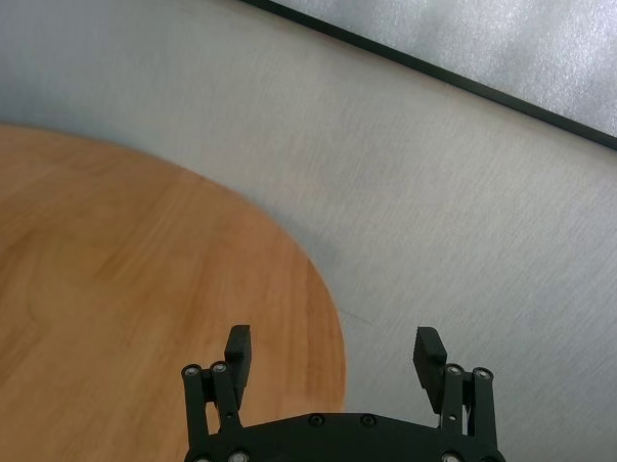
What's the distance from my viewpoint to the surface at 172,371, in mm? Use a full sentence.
From where the picture was taken, the surface at 172,371 is about 296 mm away.
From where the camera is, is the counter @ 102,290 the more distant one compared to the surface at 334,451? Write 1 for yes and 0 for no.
1
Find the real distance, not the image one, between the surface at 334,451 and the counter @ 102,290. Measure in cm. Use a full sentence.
The actual distance between the surface at 334,451 and the counter @ 102,290 is close to 30.0 cm.
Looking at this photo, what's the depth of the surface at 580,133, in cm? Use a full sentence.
The distance from the camera to the surface at 580,133 is 42.9 cm.
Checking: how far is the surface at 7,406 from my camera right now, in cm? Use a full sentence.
The camera is separated from the surface at 7,406 by 23.8 cm.
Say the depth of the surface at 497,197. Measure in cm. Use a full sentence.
In this image, the depth of the surface at 497,197 is roughly 50.0 cm.
